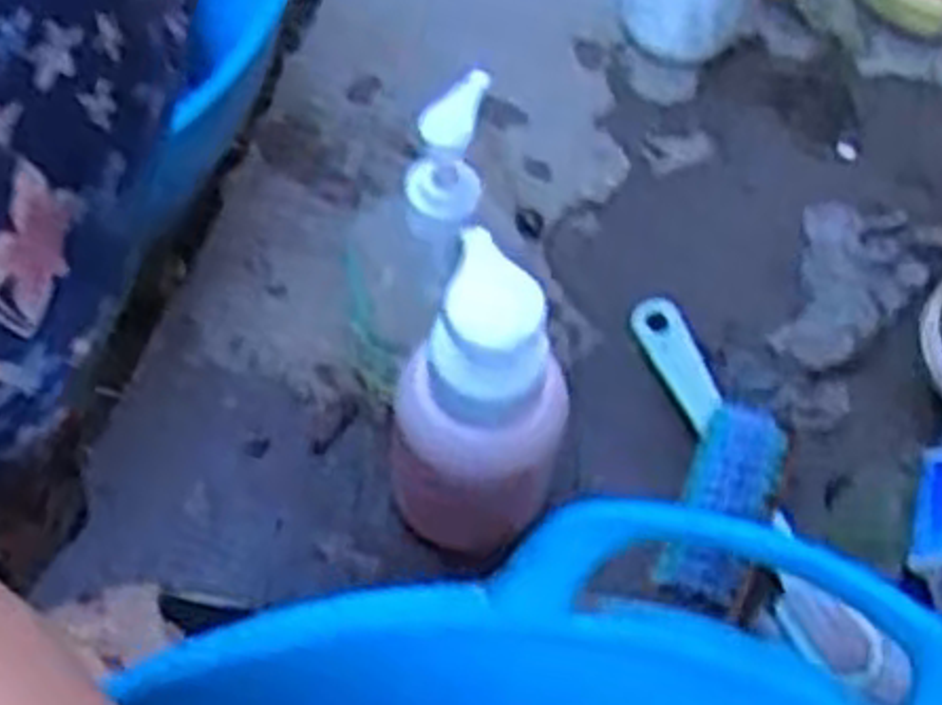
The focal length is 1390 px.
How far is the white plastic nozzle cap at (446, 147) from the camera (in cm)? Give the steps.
Edges: (473, 69), (459, 226)
True span ≈ 6.2 cm
Apparent span = √((473 - 459)² + (226 - 69)²) = 158 px
Distance = focal length · true span / apparent span = 1390 · 6.2 / 158 = 54.5 cm
